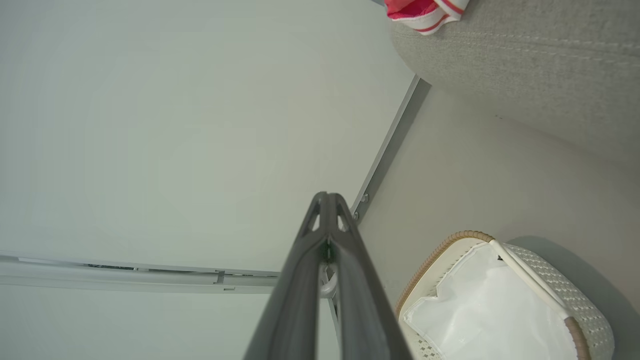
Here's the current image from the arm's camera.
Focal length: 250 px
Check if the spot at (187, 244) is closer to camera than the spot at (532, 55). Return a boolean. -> False
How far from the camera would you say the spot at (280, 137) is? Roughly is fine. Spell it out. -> Seven hundred twenty-eight millimetres.
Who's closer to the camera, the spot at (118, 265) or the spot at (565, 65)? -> The spot at (565, 65).
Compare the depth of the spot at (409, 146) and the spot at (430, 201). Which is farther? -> The spot at (409, 146).
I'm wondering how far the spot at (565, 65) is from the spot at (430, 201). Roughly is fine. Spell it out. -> Five hundred sixty-six millimetres.
